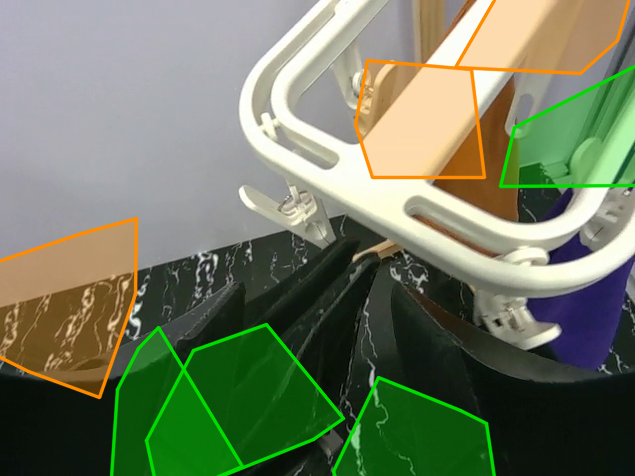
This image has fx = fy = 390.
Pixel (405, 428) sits 47.8 cm from the camera.
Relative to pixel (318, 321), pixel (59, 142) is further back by 30.7 cm.
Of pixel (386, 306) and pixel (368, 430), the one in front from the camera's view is pixel (368, 430).
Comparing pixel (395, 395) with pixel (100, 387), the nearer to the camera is pixel (100, 387).
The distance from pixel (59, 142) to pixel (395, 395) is 52.1 cm.
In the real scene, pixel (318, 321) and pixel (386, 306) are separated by 42.6 cm, point to point.
